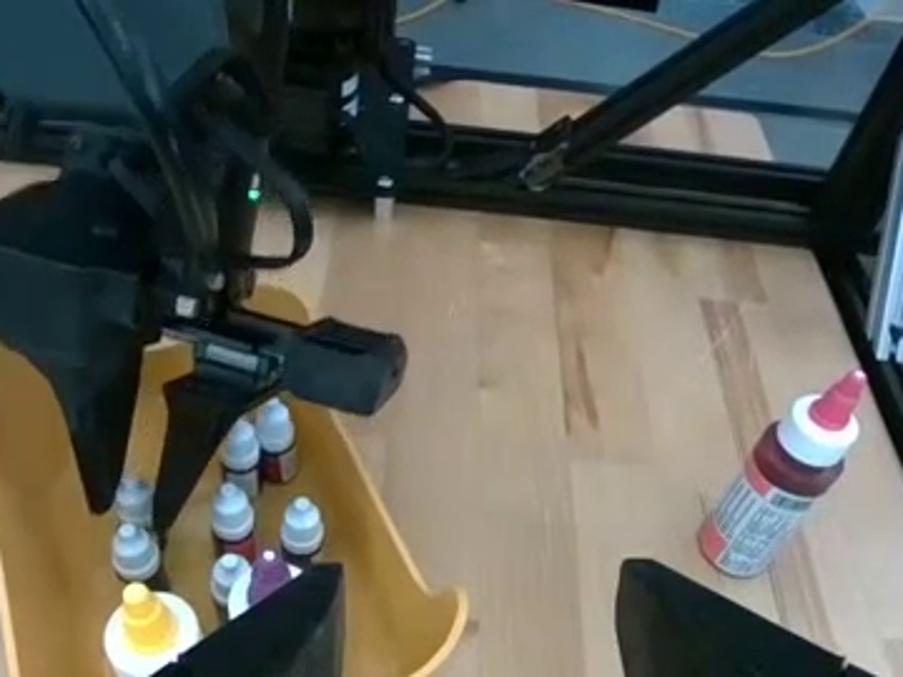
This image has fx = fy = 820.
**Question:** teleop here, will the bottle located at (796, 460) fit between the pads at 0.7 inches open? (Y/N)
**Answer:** N

